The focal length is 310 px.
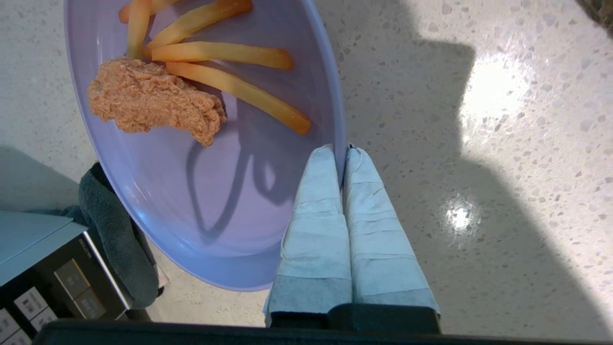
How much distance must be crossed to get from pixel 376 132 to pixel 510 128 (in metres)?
0.067

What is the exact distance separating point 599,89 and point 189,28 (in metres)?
0.198

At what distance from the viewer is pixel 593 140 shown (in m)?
0.147

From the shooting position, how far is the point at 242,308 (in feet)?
0.988

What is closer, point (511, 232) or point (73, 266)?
point (511, 232)

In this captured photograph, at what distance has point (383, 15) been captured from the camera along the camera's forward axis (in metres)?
0.149

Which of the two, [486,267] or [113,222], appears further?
[113,222]

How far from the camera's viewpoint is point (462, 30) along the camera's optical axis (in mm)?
143

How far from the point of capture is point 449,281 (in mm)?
213

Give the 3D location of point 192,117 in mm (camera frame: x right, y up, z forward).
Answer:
(-62, 31, 169)

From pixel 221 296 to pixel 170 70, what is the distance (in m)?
0.220

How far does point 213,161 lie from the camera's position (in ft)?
0.660

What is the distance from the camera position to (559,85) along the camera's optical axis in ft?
0.462

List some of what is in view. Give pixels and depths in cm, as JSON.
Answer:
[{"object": "button panel", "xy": [53, 288], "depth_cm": 24.8}]

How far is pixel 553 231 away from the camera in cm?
17.4

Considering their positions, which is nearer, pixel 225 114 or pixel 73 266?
pixel 225 114

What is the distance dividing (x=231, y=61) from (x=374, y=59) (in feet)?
0.247

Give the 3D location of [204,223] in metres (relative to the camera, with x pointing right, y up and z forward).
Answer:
(-0.071, -0.034, 0.214)
